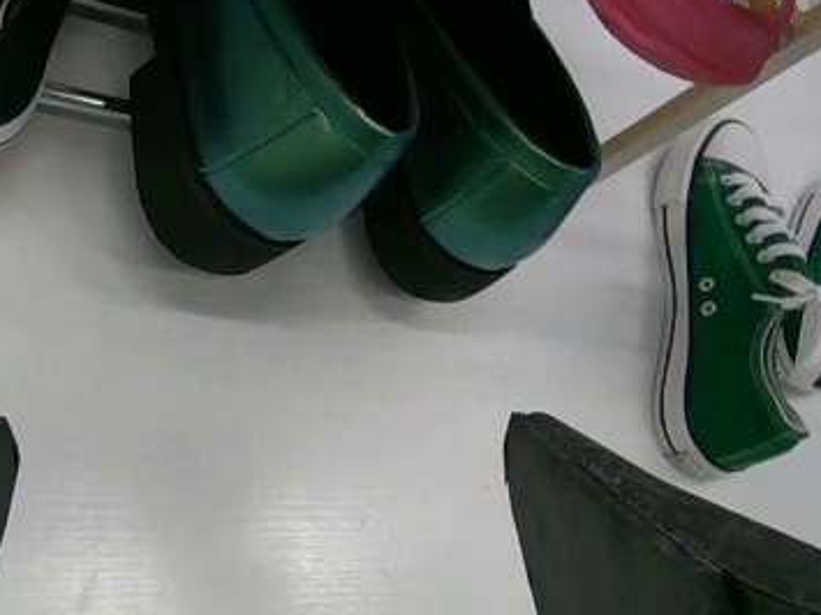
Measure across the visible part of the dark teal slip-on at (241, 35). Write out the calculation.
Actual span ≈ 10.1 cm
Edge pixels: (156, 43), (395, 21)
Apparent span = √((395 − 156)² + (43 − 21)²) = 240 px
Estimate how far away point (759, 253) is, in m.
0.537
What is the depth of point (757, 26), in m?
0.288
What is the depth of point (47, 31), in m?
0.352
